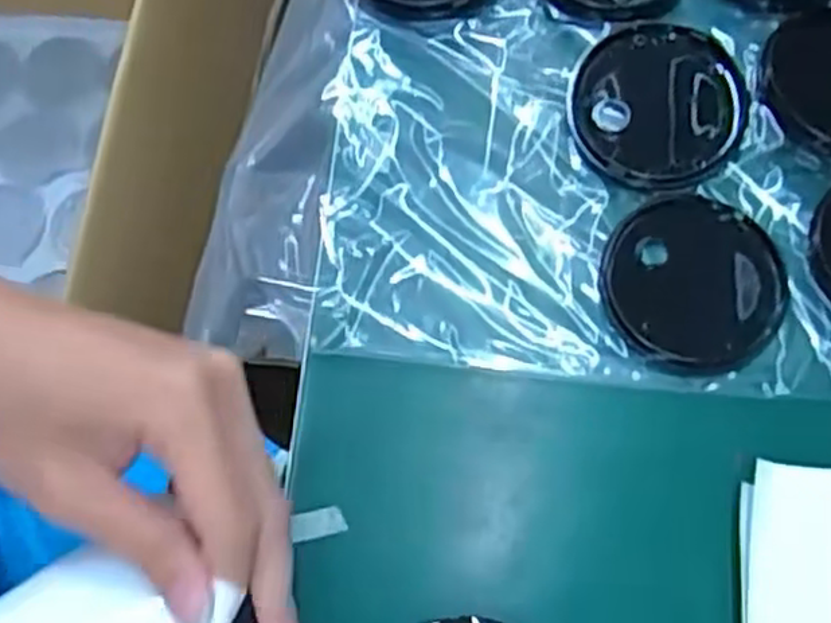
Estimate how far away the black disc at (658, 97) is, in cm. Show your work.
Edges: (568, 107), (749, 107)
Physical span ≈ 8.0 cm
Span in the image = 749 − 568 = 181 px
Focal length ≈ 870 px
Depth = focal length × physical span ÷ span in the image = 870 × 8.0 ÷ 181 = 38.5 cm
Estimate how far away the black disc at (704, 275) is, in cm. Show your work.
Edges: (598, 285), (787, 285)
Physical span ≈ 8.0 cm
Span in the image = 787 − 598 = 189 px
Depth = focal length × physical span ÷ span in the image = 870 × 8.0 ÷ 189 = 36.8 cm
